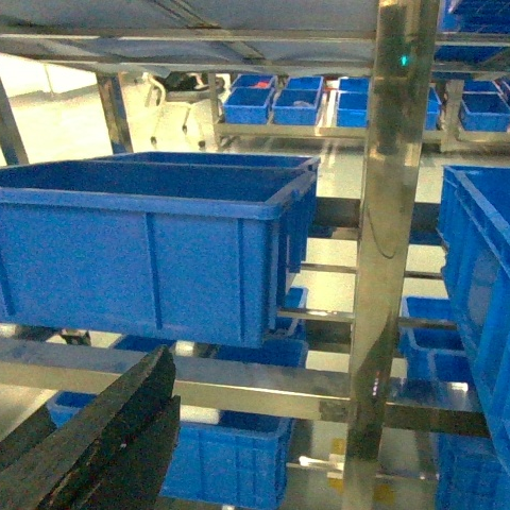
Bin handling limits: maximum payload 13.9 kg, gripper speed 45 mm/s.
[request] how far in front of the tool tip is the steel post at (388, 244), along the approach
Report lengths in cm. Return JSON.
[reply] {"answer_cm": 23.3}
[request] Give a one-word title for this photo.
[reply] Storage
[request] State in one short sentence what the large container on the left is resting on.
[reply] The large blue bin is resting on a metal rack.
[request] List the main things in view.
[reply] blue bins, metal shelving, shiny metal posts
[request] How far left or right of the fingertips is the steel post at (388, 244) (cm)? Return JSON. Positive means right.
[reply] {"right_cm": 4.8}
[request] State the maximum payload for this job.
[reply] 13.9 kg
